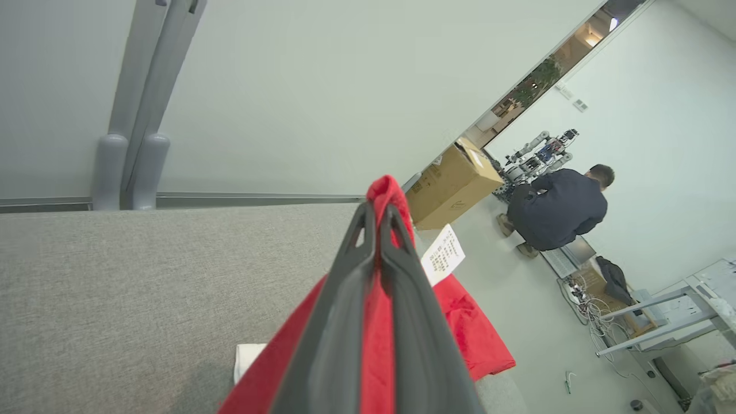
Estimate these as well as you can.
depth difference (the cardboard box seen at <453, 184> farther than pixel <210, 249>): 0.894 m
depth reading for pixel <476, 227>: 2.146 m
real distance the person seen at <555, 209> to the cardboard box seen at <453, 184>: 1.283 m
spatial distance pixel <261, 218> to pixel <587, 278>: 3.412 m
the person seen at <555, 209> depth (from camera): 1.978 m
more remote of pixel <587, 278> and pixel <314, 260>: pixel <587, 278>
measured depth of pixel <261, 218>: 0.347 m
